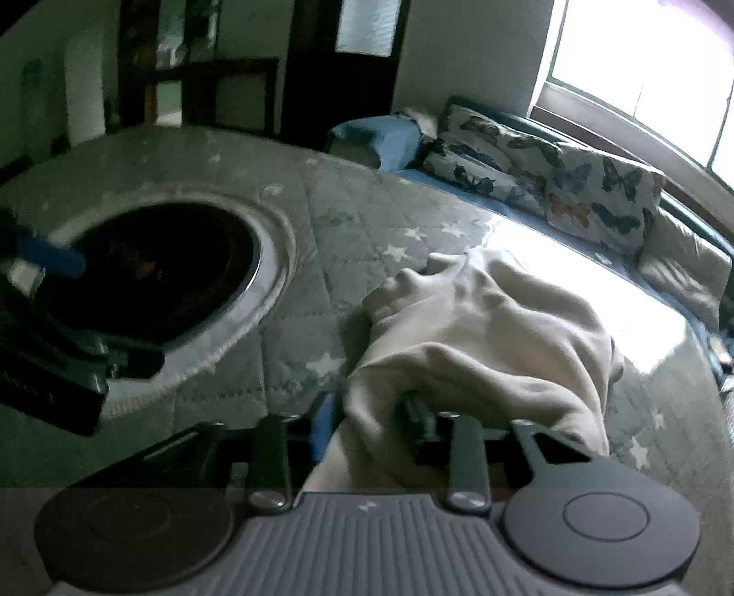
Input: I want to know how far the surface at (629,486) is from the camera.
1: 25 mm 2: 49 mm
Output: 2
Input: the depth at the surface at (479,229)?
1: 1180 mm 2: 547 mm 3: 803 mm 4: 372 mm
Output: 4
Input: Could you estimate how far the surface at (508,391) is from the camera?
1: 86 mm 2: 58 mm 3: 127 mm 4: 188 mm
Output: 3
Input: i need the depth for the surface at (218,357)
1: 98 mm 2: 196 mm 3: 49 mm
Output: 2
